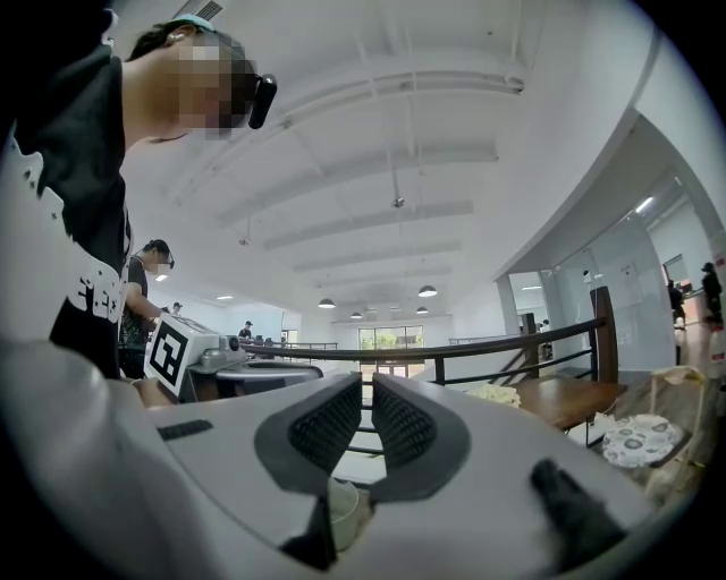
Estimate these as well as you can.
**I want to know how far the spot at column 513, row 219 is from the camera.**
around 2.05m

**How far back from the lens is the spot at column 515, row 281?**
around 3.80m

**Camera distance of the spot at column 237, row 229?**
around 3.66m

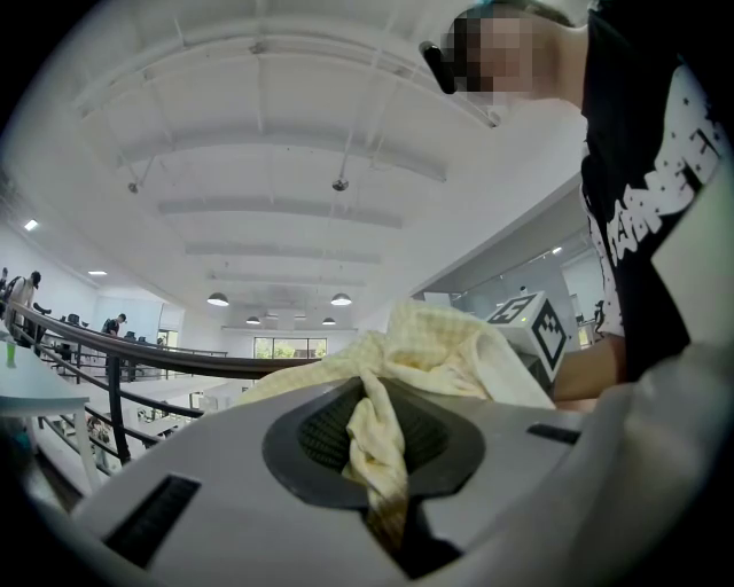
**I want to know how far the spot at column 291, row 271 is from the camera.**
around 5.20m

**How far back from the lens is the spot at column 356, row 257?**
around 4.95m

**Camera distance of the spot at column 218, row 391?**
around 5.70m

